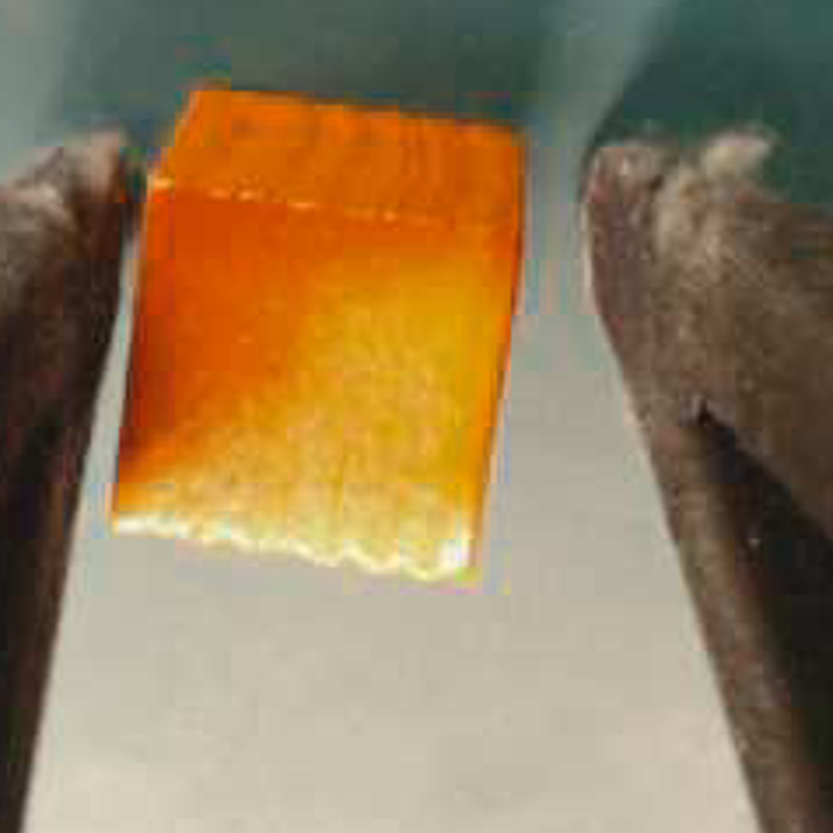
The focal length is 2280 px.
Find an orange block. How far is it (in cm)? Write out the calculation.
Pixel: (323, 327)
Edge pixels: (288, 555), (350, 105)
Size in the image = √((350 - 288)² + (555 - 105)²) = 454 px
True size ≈ 3.2 cm
Distance from the camera = focal length × true size / size in the image = 2280 × 3.2 / 454 = 16.1 cm
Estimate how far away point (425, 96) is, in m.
0.167
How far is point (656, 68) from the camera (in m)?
0.164
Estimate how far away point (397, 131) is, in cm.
15.8
